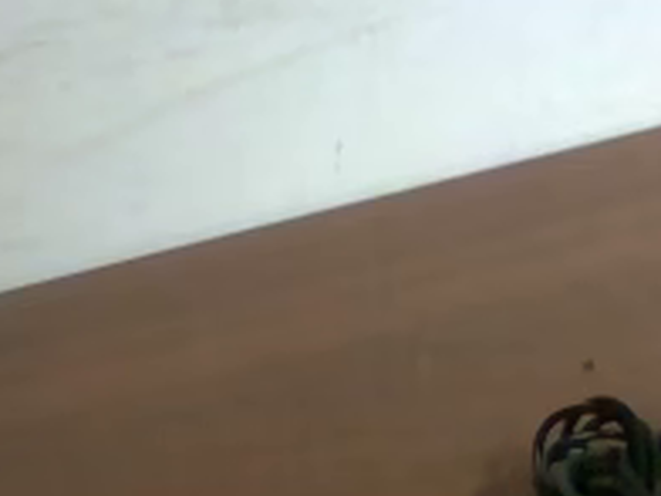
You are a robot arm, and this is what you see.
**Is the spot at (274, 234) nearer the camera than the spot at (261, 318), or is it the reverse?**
the spot at (261, 318)

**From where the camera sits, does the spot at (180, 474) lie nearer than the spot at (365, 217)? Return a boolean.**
true

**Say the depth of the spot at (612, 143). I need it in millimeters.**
665 mm

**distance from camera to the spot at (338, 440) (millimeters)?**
434 mm

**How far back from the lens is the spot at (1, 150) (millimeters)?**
589 mm

